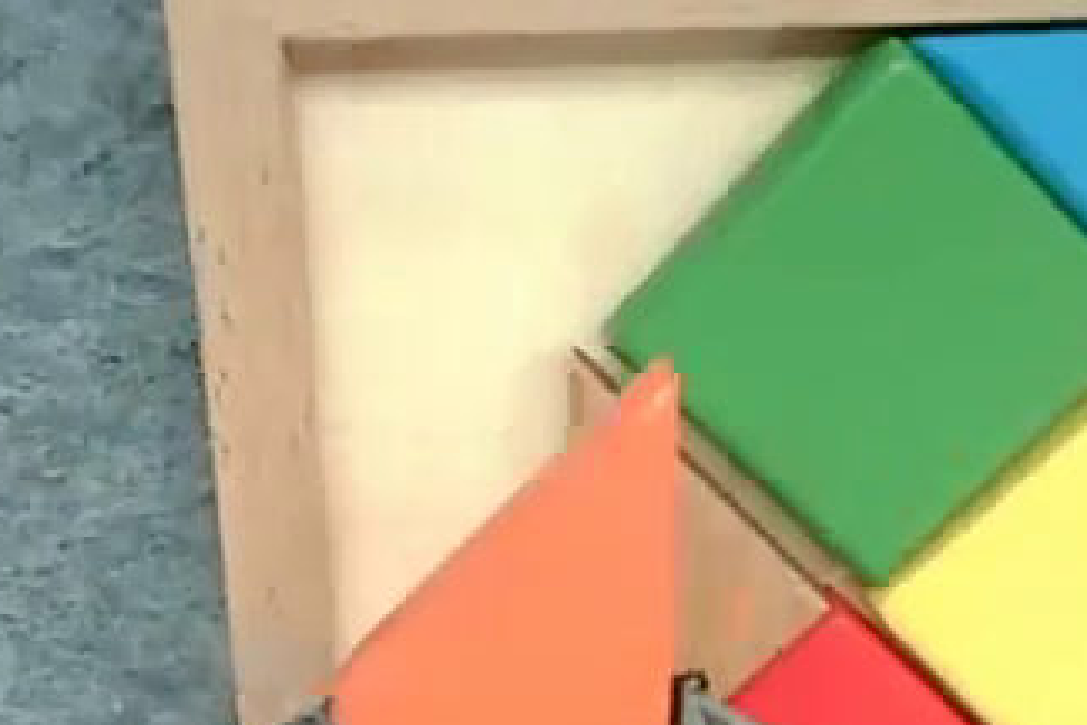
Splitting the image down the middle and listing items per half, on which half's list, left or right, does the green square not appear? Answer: left
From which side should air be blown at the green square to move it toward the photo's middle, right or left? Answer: right
